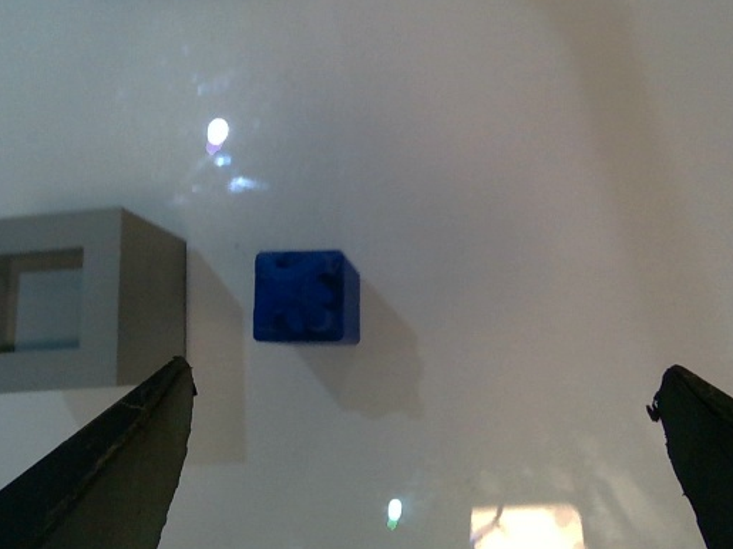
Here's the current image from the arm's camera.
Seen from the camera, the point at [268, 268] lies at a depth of 28.2 centimeters.
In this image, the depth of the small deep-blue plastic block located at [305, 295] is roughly 27.9 centimeters.
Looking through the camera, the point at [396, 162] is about 37.1 centimeters away.
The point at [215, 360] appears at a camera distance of 35.4 centimeters.
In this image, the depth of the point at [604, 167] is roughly 35.9 centimeters.
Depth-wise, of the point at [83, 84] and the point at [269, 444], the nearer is the point at [269, 444].
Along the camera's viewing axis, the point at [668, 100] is 36.7 centimeters out.
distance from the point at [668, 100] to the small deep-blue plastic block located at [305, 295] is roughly 27.8 centimeters
